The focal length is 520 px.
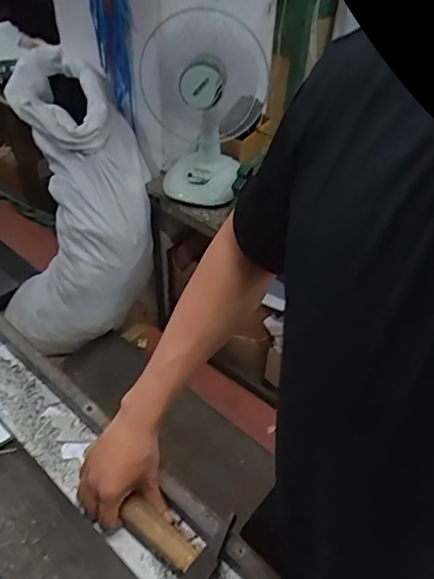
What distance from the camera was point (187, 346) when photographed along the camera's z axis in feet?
1.863

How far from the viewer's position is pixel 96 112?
1.581 meters

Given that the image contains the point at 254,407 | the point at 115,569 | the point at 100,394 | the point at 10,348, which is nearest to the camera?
the point at 115,569

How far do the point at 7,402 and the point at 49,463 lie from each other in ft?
0.401

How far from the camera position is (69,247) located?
1.684 m

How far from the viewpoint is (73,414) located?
719mm

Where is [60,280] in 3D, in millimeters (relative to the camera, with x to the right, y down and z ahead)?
(-514, -28, 1712)

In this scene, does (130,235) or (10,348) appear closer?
(10,348)

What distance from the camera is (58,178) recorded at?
163.1 centimetres

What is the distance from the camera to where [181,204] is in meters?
1.604

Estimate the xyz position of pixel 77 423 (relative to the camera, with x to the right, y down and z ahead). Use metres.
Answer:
(-0.191, 0.184, 0.709)

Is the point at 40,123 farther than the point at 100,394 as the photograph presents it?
No

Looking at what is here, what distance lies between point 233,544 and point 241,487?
100.2 cm

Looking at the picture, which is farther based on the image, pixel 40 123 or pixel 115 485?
pixel 40 123

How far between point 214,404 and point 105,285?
0.512 metres

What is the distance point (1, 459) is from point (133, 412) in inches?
7.56

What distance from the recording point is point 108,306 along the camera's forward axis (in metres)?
1.683

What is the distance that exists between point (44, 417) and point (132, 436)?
7.83 inches

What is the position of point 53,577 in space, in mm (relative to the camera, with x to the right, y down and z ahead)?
(-171, 302, 540)

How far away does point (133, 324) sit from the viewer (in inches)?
77.95

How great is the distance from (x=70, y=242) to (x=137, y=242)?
0.723 ft

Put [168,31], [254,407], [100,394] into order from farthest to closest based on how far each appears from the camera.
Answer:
1. [100,394]
2. [254,407]
3. [168,31]

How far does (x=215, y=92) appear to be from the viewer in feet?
4.453
